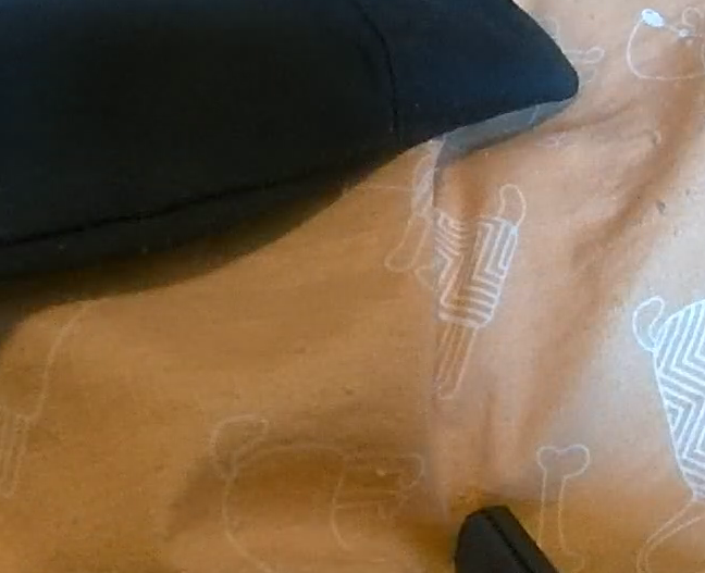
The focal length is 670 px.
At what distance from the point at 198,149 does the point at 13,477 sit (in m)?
0.06

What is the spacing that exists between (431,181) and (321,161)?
0.02 m

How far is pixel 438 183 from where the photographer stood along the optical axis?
4.58 inches

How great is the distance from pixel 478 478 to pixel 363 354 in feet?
0.09

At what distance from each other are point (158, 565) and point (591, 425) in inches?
2.73

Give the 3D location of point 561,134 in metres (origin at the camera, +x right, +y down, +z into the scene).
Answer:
(0.044, -0.030, 0.128)

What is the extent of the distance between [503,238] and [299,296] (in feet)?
0.13

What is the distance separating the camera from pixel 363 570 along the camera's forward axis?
0.08 metres

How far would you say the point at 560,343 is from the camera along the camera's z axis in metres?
0.11

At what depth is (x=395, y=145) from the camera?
0.372 ft

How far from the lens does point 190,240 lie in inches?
3.87

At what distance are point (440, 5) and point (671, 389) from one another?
0.08 m

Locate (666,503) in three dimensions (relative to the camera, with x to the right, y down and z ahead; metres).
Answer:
(0.055, 0.034, 0.099)

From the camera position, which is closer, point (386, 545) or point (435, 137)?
point (386, 545)

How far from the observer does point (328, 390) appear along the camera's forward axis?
87mm

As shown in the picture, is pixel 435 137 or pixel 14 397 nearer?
pixel 14 397

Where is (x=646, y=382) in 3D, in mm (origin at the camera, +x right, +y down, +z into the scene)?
(51, 15, 104)

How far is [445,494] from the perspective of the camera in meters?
0.09

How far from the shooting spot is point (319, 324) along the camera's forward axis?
0.09 meters

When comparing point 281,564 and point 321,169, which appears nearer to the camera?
point 281,564

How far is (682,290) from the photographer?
0.11 meters
